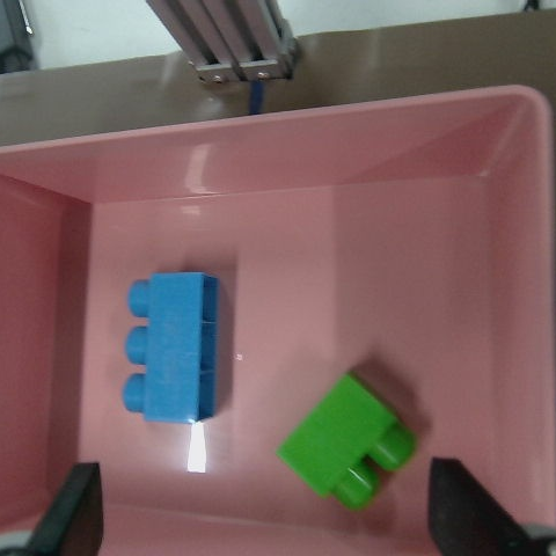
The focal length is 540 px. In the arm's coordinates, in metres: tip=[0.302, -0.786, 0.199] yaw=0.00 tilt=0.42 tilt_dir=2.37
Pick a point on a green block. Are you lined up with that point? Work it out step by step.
Green block: at (350, 429)
Where the gripper would land: (330, 424)
Error right in the picture ≈ 0.011 m
Error up in the picture ≈ -0.003 m
Picture right, in the arm's axes = (cos(yaw), sin(yaw)) = (cos(0.00), sin(0.00)) = (1.000, 0.000)
Picture up, in the arm's axes = (-sin(yaw), cos(yaw)) = (0.000, 1.000)
Move = error right × picture right + error up × picture up = 0.011 × (1.000, 0.000) + (-0.003) × (0.000, 1.000) = (0.011, -0.003) m
Target = tip + move = (0.302, -0.786) + (0.011, -0.003) = (0.313, -0.789) m
Distance to move = √(0.011² + (-0.003)²) = 0.011 m
Lined up (within 0.02 m)? 0.011 < 0.02, so yes
